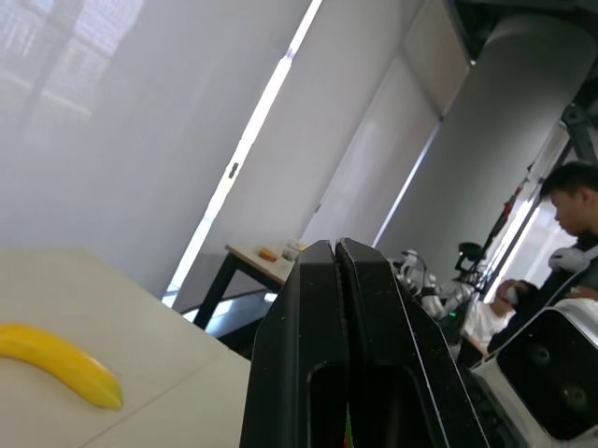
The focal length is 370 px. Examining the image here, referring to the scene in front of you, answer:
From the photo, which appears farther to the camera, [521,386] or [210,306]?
[210,306]

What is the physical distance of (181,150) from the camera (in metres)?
1.097

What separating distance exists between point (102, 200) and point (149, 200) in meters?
0.164

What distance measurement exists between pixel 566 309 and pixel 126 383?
18.52 inches

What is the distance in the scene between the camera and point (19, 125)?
0.680 m

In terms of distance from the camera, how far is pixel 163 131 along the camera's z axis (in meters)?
1.001

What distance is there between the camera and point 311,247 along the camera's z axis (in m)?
0.085

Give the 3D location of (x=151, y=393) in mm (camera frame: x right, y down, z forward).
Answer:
(-187, 215, 459)

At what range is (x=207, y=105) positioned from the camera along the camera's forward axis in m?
1.116

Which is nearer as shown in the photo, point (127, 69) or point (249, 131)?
point (127, 69)

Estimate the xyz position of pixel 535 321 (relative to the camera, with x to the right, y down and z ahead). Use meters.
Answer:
(0.110, 0.046, 0.168)

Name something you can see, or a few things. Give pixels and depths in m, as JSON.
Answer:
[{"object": "banana", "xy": [56, 365], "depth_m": 0.404}, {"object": "person", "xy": [570, 201], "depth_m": 1.039}]

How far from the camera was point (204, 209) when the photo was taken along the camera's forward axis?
1.340m

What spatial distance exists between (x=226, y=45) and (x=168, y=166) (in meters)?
0.396

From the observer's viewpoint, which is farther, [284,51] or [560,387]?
[284,51]

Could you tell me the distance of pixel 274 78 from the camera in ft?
4.457

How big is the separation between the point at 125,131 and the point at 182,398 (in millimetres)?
676

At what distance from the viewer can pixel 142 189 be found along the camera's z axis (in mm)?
1028
